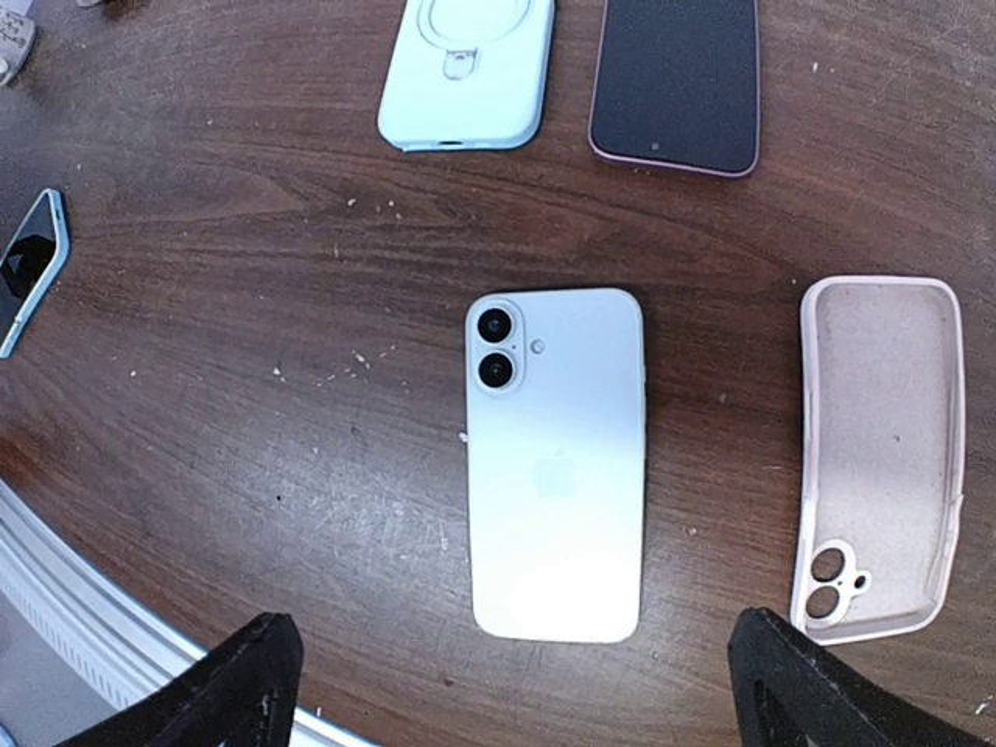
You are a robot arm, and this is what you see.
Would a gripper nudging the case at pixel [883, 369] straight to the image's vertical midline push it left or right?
left

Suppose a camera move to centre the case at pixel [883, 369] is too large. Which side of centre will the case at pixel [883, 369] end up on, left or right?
left

